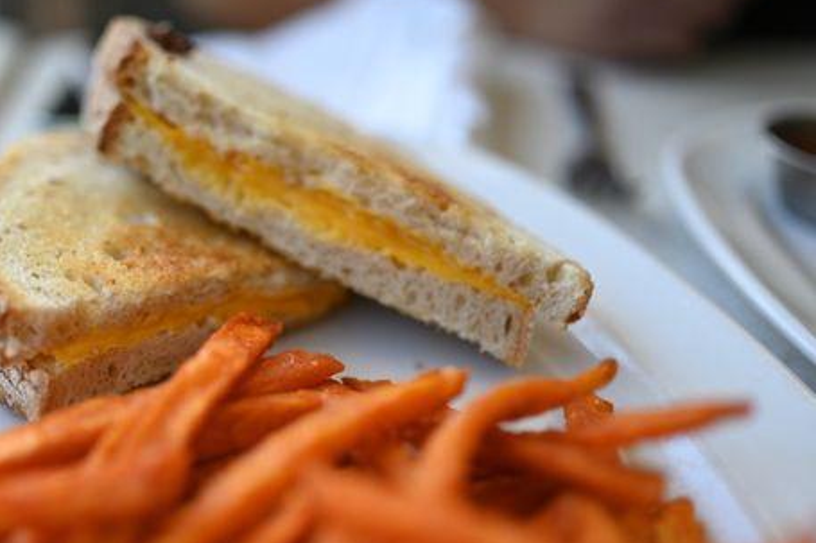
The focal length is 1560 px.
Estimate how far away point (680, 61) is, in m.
0.738
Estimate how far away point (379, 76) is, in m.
0.650
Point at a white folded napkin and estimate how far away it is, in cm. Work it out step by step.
Location: (379, 56)
Edge pixels: (207, 38), (468, 67)
Size in pixels = √((468 − 207)² + (67 − 38)²) = 263 px
Actual size ≈ 11.1 cm
Depth = focal length × actual size / size in pixels = 1560 × 11.1 / 263 = 65.8 cm
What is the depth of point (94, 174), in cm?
46.4
